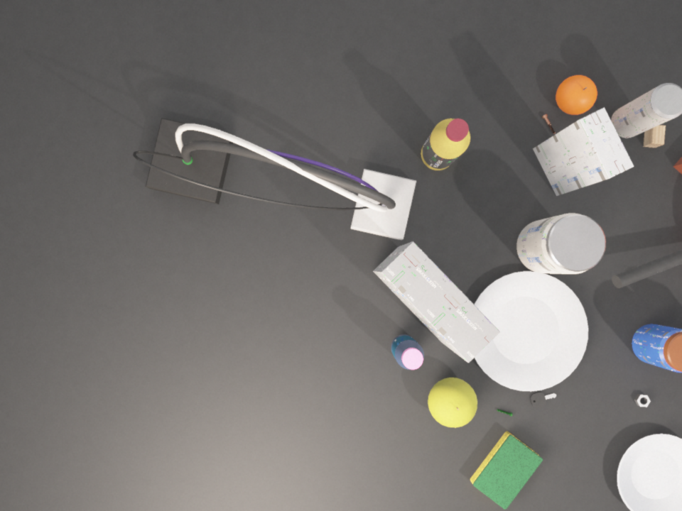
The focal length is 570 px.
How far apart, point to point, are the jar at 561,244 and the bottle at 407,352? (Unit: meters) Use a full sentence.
Between the jar at 561,244 and the bottle at 407,352, the distance is 0.271 meters.
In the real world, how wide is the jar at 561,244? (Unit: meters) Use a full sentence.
The breadth of the jar at 561,244 is about 0.086 meters.
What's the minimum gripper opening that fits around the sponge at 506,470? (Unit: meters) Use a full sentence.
A gripper closing on the sponge at 506,470 needs an opening of about 0.074 meters.
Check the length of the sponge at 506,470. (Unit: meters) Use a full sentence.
The length of the sponge at 506,470 is about 0.106 meters.
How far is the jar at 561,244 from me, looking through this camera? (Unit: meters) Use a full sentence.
From where the picture was taken, the jar at 561,244 is about 0.821 meters away.
